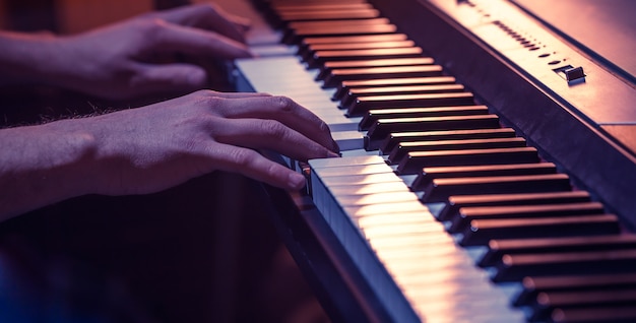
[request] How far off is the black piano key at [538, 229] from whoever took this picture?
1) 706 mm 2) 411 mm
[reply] 1
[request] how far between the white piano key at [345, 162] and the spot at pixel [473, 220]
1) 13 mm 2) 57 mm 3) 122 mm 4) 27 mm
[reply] 3
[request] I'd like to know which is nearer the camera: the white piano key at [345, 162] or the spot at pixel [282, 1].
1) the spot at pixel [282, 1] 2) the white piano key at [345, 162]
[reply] 2
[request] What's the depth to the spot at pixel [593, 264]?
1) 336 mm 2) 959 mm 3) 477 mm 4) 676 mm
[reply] 4
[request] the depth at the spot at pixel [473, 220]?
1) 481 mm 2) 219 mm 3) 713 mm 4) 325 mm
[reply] 3
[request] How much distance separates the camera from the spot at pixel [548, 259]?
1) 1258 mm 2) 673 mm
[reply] 2
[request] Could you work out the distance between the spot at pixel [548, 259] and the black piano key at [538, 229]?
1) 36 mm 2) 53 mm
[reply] 1
